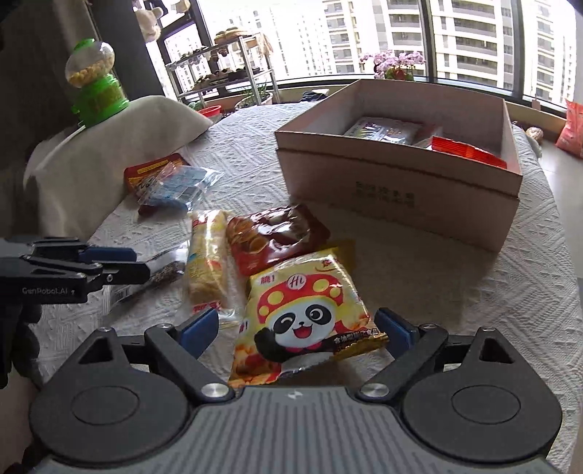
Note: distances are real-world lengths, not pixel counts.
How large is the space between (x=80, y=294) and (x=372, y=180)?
217mm

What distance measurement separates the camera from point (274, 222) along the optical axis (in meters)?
0.211

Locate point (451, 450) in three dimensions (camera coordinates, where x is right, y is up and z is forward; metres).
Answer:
(0.030, -0.038, 0.034)

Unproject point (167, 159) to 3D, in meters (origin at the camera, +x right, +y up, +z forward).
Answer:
(-0.201, 0.137, 0.378)

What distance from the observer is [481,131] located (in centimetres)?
24.7

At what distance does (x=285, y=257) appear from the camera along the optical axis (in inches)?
7.22

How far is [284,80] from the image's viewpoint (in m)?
2.012

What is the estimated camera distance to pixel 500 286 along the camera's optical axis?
0.143m

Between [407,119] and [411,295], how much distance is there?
25.0 cm

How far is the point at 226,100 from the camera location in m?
2.270

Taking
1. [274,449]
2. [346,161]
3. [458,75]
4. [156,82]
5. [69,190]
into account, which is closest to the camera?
[274,449]

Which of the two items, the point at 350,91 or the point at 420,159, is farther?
the point at 350,91

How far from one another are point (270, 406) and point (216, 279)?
136 mm

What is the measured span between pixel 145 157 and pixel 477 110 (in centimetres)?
46.1

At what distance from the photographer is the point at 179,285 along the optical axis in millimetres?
206

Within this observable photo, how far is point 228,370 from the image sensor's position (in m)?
0.149

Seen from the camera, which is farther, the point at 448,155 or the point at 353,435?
the point at 448,155

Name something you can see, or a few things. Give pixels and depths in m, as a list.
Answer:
- yellow panda snack bag [310,303]: 0.138 m
- open cardboard box [401,204]: 0.188 m
- long yellow cracker packet [208,263]: 0.188 m
- red-brown bag [277,237]: 0.198 m
- green candy dispenser [95,88]: 0.269 m
